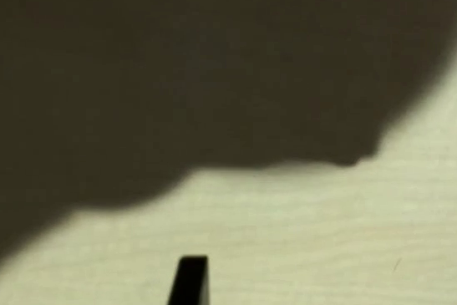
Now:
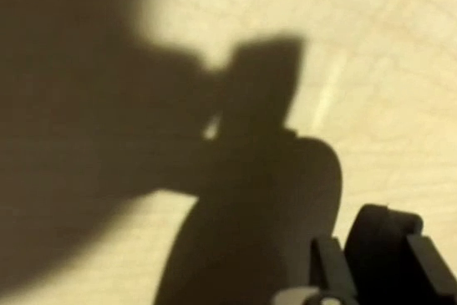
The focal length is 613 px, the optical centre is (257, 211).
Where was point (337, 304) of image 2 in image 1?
on the gripper
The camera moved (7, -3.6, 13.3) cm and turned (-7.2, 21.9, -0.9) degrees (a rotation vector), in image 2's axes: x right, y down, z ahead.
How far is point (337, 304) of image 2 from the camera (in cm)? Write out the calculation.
Match in image 1: it moves with the camera, so can't triangulate
Estimated depth ≈ 12.8 cm
